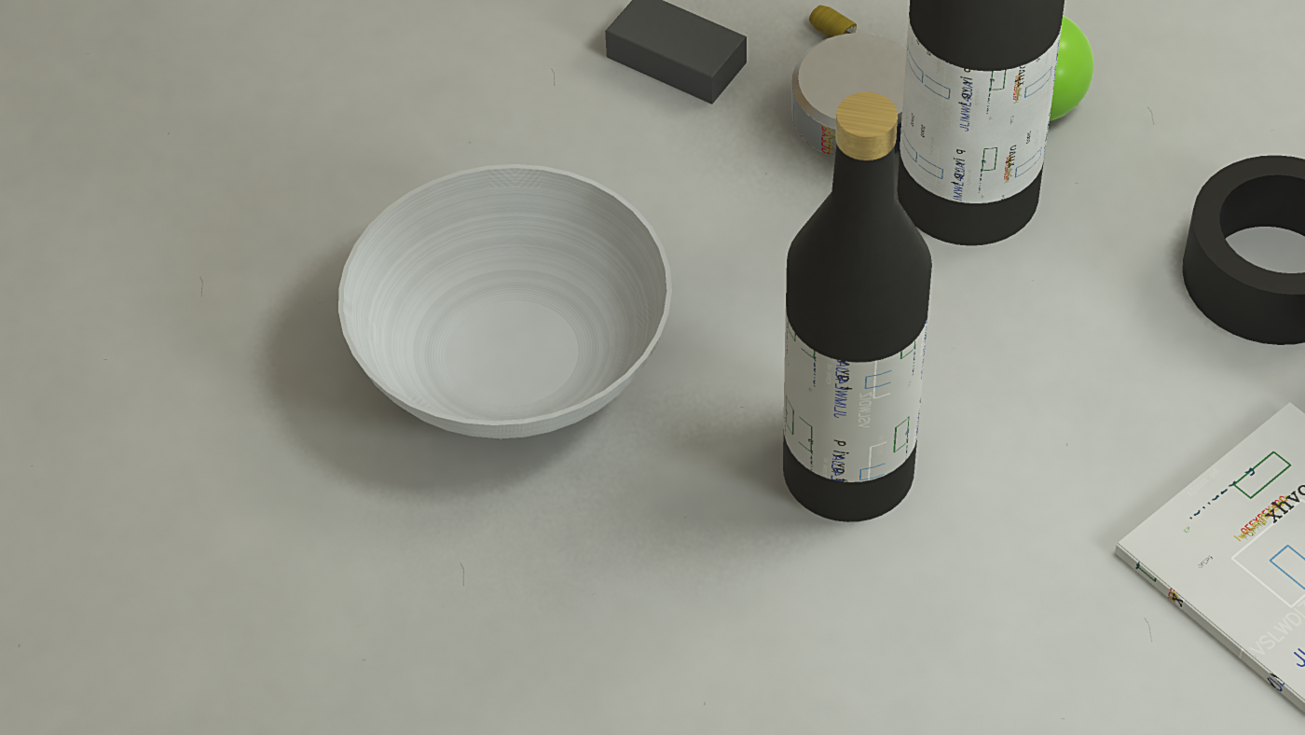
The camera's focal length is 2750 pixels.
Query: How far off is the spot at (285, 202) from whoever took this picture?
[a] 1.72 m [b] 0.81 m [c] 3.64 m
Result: [a]
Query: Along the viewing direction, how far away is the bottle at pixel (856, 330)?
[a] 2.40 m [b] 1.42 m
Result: [b]
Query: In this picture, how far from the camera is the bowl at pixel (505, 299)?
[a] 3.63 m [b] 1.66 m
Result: [b]
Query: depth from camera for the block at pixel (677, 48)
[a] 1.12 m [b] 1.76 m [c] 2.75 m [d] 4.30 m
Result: [b]
